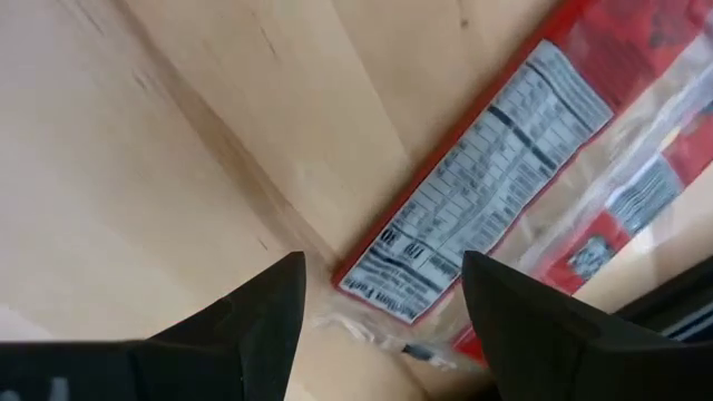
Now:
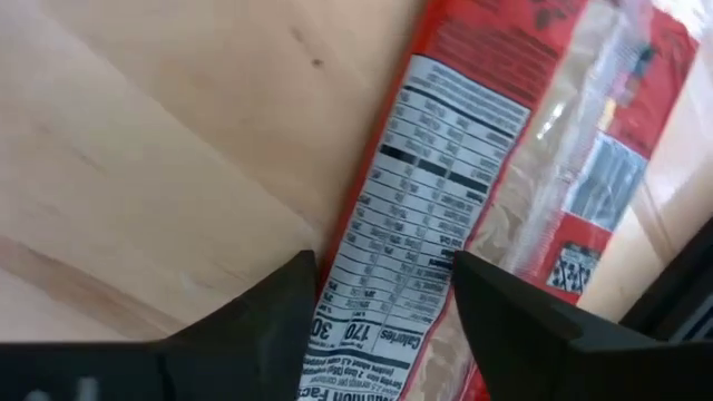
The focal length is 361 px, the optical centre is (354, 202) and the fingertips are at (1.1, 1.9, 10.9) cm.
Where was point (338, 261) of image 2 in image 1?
[423, 187]
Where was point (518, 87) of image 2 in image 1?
[612, 92]
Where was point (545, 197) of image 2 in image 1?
[595, 191]
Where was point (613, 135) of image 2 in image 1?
[666, 157]
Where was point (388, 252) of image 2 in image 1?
[464, 192]
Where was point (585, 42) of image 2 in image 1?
[679, 71]
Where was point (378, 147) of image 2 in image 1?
[488, 105]
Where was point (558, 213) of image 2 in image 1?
[600, 207]
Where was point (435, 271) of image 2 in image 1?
[493, 221]
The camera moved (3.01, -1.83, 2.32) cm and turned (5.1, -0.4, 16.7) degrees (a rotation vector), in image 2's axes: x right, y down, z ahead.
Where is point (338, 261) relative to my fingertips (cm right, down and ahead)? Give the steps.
Same point in image 1: (423, 187)
Lens distortion: small
Without the rotation = (423, 187) rotated by (-5.1, 0.4, -16.7) degrees = (423, 199)
Parallax in x = 423 - 338 = 85 px
Pixels from centre = 423 - 354 = 69 px
Depth = (focal length · move right - pixels from centre · move ahead) / parallax = (361 · 3.01 - 69 · 2.32) / 85 = (1086.61 - 160.08) / 85 = 926.53 / 85 = 10.9 cm
Right of the camera = (x - centre x) · depth / focal length = (338 - 354) · 10.9 / 361 = -0.5 cm
Down from the camera = (y - centre y) · depth / focal length = (261 - 202) · 10.9 / 361 = 1.8 cm
Offset = (right, down, depth) - fingertips = (-0.5, 1.8, 10.9) - (1.1, 1.9, 10.9) = (-1.6, -0.1, 0.0) cm
Would closing now pinch that exact spot? yes
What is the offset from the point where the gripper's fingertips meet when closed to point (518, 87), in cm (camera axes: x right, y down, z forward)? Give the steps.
Same point in image 1: (612, 92)
Lens distortion: small
Without the rotation = (612, 92) rotated by (-5.1, 0.4, -16.7) degrees = (571, 58)
Parallax in x = 571 - 518 = 53 px
Pixels from centre = 571 - 354 = 217 px
Depth = (focal length · move right - pixels from centre · move ahead) / parallax = (361 · 3.01 - 217 · 2.32) / 53 = (1086.61 - 503.44) / 53 = 583.17 / 53 = 11.0 cm
Right of the camera = (x - centre x) · depth / focal length = (518 - 354) · 11.0 / 361 = 5.0 cm
Down from the camera = (y - centre y) · depth / focal length = (87 - 202) · 11.0 / 361 = -3.5 cm
Offset = (right, down, depth) - fingertips = (5.0, -3.5, 11.0) - (1.1, 1.9, 10.9) = (3.9, -5.4, 0.1) cm
Would closing now pinch that exact spot? no
